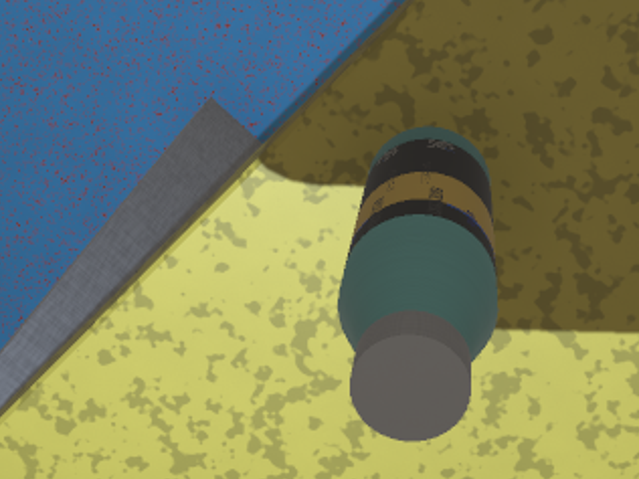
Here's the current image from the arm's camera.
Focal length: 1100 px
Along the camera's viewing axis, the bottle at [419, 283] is 29 cm out.
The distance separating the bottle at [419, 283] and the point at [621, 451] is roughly 19 cm.
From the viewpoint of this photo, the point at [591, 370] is 43 cm away.
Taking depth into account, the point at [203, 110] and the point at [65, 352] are 66 cm apart.
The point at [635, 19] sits 37 cm from the camera.
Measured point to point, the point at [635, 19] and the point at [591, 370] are 14 cm apart.
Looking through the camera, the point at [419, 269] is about 29 cm away.
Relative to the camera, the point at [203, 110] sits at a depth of 109 cm.
